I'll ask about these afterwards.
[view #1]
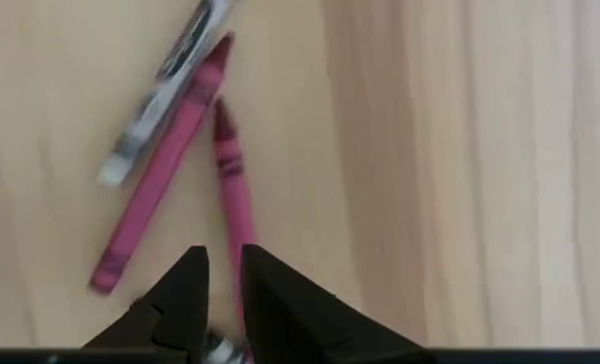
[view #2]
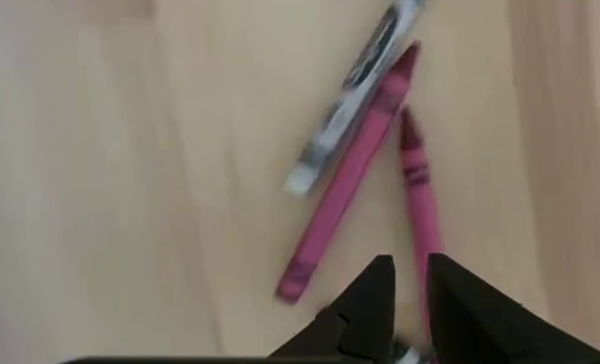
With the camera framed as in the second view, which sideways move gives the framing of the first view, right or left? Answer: Right
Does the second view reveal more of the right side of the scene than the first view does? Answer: No
